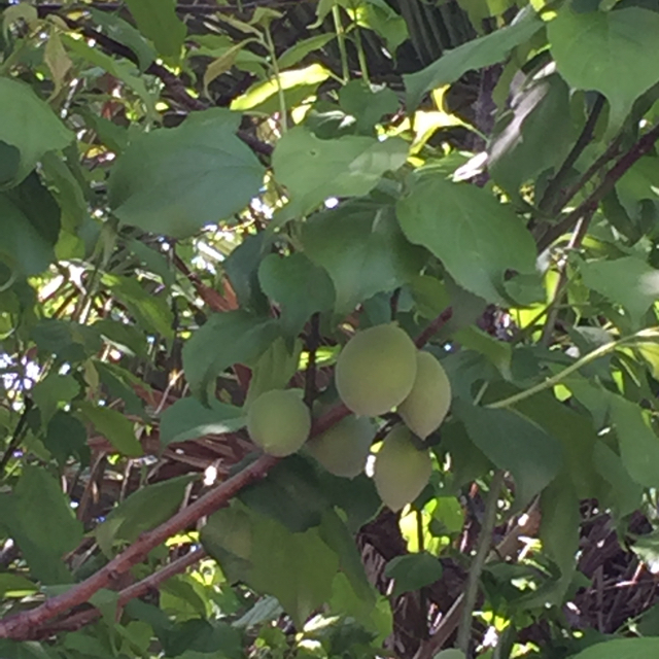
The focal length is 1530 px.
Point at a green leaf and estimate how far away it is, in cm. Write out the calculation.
Location: (185, 176)
Edges: (111, 205), (251, 151)
Apparent size = √((251 − 111)² + (205 − 151)²) = 150 px
True size ≈ 6.2 cm
Distance from the camera = focal length × true size ÷ apparent size = 1530 × 6.2 ÷ 150 = 63.2 cm
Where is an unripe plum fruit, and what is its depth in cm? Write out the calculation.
Location: (376, 370)
Edges: (354, 412), (399, 327)
Apparent size = √((399 − 354)² + (412 − 327)²) = 96 px
True size ≈ 4.1 cm
Distance from the camera = focal length × true size ÷ apparent size = 1530 × 4.1 ÷ 96 = 65.3 cm
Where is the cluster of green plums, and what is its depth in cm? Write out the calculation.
Location: (367, 395)
Edges: (255, 443), (449, 391)
Apparent size = √((449 − 255)² + (443 − 391)²) = 201 px
True size ≈ 8.7 cm
Distance from the camera = focal length × true size ÷ apparent size = 1530 × 8.7 ÷ 201 = 66.2 cm
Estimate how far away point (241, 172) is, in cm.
63.1
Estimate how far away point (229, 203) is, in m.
0.62
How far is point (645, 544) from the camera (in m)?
0.90
